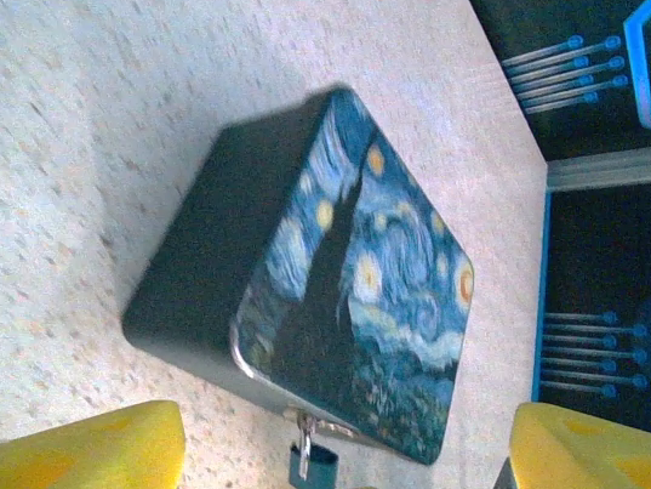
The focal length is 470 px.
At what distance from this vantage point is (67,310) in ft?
0.599

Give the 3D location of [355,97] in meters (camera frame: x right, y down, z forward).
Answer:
(0.013, -0.063, 0.203)

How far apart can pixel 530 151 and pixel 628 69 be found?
16.3cm

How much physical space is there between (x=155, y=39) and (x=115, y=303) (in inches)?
4.74

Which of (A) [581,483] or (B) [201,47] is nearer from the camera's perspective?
(A) [581,483]

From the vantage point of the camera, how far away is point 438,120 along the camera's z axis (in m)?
0.454

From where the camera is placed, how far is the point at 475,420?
49.6cm

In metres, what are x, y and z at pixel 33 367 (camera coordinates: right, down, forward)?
(-0.106, 0.045, 0.172)

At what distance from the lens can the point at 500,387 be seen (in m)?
0.562

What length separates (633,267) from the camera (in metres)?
0.714

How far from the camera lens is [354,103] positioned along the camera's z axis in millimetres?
202

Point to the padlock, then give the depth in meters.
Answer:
(313, 465), 0.229 meters

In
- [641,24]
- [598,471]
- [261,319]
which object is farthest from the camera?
[641,24]

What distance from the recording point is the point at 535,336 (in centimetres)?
69.3

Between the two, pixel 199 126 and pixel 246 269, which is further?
pixel 199 126

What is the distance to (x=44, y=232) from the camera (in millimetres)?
178

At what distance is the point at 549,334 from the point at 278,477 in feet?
2.041

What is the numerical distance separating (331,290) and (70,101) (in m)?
0.127
